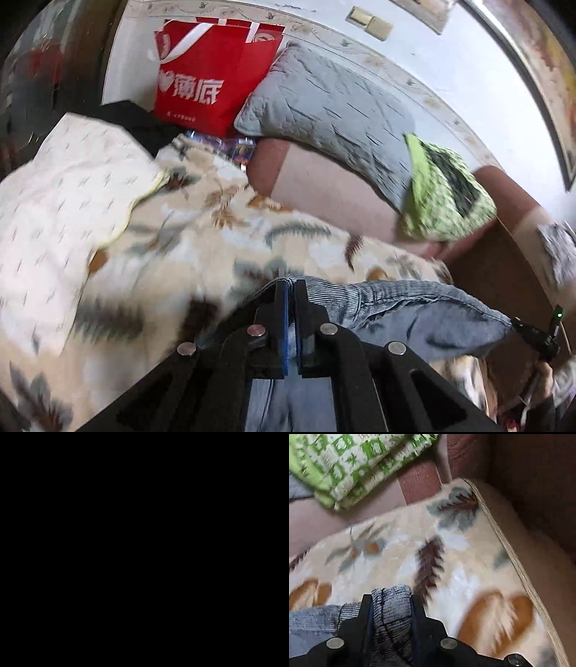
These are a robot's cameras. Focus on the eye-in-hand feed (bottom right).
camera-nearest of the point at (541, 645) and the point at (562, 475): The point at (541, 645).
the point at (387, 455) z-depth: 45 cm.
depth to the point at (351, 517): 55 cm.
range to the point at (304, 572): 47 cm.
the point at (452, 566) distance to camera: 40 cm.
